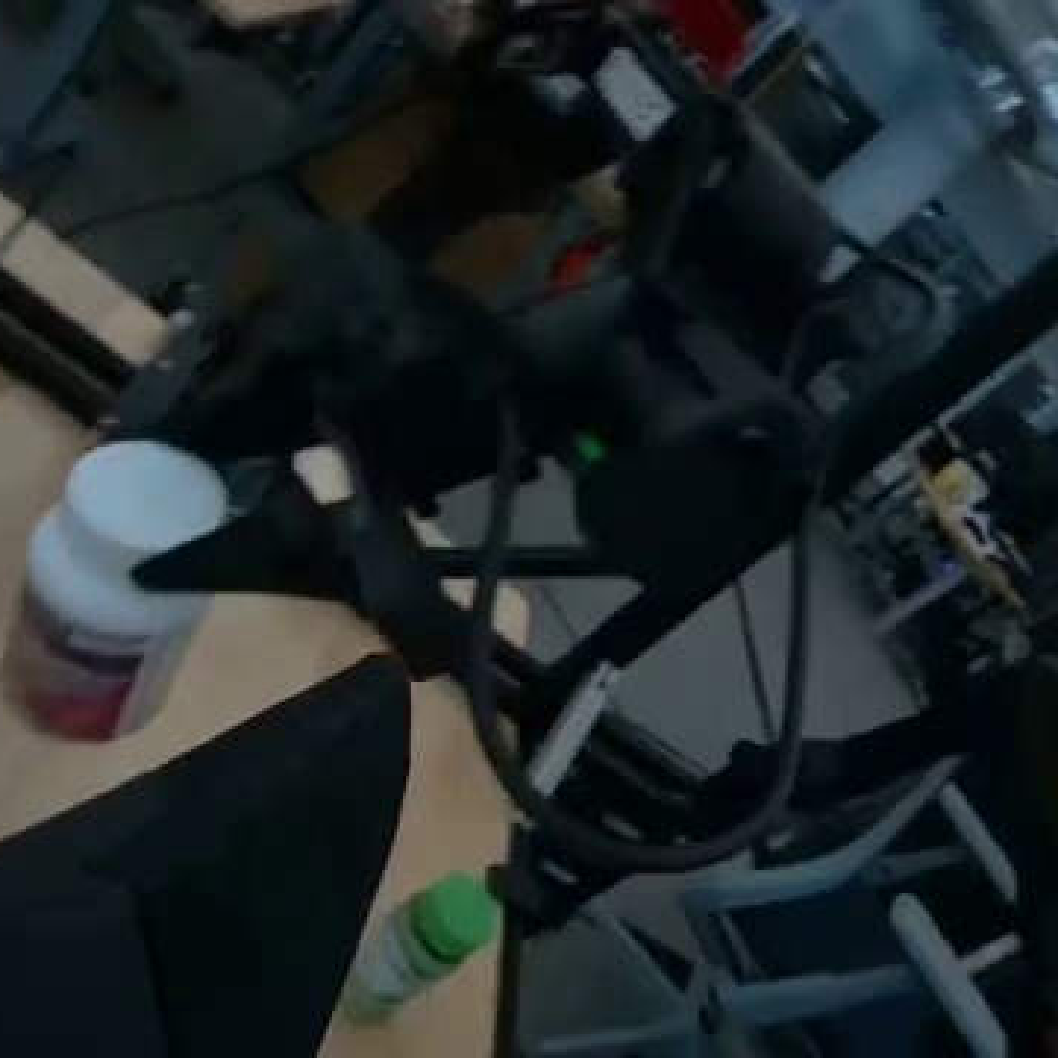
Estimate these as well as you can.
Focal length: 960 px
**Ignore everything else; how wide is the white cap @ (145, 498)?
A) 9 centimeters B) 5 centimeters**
B

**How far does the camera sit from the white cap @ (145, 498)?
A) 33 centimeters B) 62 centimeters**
A

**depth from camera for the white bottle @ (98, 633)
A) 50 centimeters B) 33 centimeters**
B

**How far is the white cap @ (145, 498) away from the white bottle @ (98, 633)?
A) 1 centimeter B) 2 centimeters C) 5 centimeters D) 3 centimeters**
C

